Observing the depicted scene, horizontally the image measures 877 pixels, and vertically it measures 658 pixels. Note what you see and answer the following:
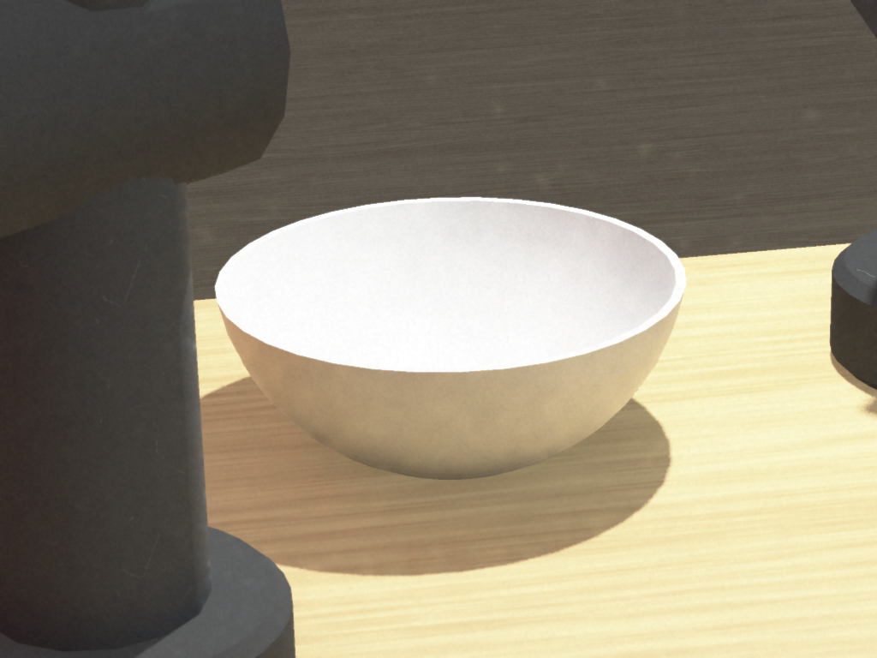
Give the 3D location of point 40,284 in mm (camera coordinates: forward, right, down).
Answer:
(669, -94, -10)

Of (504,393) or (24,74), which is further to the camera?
(504,393)

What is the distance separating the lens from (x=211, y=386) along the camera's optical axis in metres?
0.944

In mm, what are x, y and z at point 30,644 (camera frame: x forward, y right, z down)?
(711, -103, 79)

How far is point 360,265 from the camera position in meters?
0.943

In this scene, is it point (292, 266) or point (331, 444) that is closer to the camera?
point (331, 444)

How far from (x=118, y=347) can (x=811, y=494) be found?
26.5cm

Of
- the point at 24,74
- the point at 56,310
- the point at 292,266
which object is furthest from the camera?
the point at 292,266

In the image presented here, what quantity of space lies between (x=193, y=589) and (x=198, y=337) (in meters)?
0.273

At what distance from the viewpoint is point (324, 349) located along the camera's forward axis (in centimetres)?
92.6

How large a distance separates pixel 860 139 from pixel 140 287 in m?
2.403

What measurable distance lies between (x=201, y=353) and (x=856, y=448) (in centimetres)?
23.0

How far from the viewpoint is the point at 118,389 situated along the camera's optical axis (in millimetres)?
683

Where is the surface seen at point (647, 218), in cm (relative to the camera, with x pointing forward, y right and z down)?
(280.7, 20.7, -10.9)

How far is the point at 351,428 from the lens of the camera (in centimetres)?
84.0

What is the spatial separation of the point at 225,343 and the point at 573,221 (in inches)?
5.21

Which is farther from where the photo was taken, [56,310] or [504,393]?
[504,393]

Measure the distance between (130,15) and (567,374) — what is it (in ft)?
0.742

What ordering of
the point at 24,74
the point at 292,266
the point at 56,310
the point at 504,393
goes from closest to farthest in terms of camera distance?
the point at 24,74
the point at 56,310
the point at 504,393
the point at 292,266

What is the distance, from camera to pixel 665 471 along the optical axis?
87.5cm

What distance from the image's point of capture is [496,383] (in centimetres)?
81.9

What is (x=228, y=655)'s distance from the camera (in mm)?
706

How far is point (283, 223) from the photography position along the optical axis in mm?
2821
